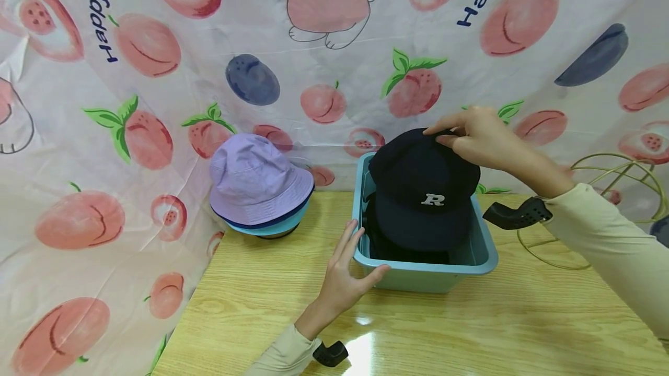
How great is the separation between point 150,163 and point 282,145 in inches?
10.68

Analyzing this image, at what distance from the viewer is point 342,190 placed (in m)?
0.752

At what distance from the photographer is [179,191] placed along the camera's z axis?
498 millimetres

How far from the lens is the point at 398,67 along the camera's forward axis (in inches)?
17.39

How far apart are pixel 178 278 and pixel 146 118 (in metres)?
0.348

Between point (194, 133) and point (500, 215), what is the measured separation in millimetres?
605

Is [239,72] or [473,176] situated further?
[239,72]

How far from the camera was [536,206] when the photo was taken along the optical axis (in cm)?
27.3

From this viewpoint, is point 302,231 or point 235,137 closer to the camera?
point 235,137

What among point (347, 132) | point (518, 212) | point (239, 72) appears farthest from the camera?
point (347, 132)

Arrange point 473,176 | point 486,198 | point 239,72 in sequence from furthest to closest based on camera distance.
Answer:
point 486,198 > point 239,72 > point 473,176

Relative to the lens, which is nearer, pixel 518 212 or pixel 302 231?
pixel 518 212

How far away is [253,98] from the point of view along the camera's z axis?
1.681 feet

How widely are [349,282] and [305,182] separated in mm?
267

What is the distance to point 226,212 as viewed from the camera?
547 mm

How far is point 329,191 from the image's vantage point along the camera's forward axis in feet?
2.494

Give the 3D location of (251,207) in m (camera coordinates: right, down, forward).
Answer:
(-0.166, 0.042, 0.513)

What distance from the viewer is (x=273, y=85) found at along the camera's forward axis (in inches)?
18.97

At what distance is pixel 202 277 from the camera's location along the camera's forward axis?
0.586 m

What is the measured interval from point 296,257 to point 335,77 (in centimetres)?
44.4

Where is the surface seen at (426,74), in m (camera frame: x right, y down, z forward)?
(0.170, -0.231, 0.457)

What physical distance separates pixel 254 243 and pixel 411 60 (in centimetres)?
56.3

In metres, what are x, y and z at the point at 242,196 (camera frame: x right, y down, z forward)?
(-0.177, 0.015, 0.492)
